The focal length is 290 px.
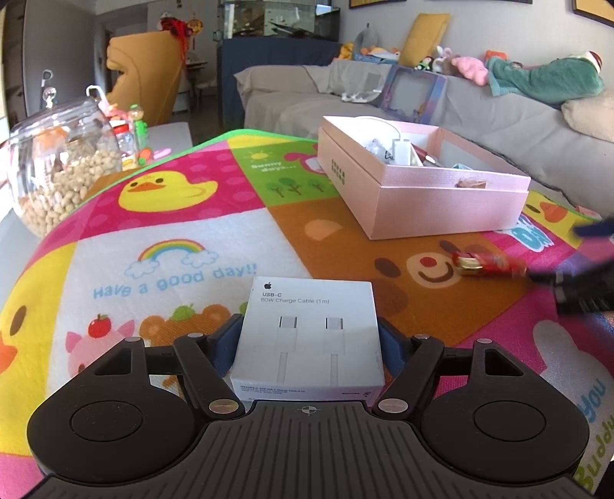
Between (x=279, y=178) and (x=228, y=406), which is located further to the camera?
(x=279, y=178)

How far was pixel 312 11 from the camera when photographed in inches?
74.14

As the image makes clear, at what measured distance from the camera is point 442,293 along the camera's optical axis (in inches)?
7.72

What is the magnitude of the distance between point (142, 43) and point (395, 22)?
1636 millimetres

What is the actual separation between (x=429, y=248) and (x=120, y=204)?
32.6cm

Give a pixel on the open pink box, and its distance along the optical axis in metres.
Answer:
[441, 207], 0.237 metres

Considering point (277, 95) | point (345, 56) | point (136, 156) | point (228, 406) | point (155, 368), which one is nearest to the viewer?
point (228, 406)

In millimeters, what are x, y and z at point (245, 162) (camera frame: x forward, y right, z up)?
(387, -88, 127)

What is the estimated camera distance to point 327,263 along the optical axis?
21.9 cm

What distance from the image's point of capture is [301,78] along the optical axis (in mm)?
1827

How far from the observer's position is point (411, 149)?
0.310 meters

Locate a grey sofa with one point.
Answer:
(499, 115)

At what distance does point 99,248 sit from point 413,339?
252mm

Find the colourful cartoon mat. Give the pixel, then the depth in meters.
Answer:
(172, 238), 0.231 meters

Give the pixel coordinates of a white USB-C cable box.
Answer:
[307, 318]

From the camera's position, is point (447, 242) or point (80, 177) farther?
point (80, 177)

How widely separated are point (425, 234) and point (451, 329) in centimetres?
10.9

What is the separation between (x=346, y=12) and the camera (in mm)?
1787

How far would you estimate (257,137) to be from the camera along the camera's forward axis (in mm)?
457

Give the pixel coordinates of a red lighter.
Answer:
(487, 265)

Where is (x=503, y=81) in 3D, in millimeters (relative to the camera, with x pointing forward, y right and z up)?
(755, 747, 652)

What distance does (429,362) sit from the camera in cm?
7.8
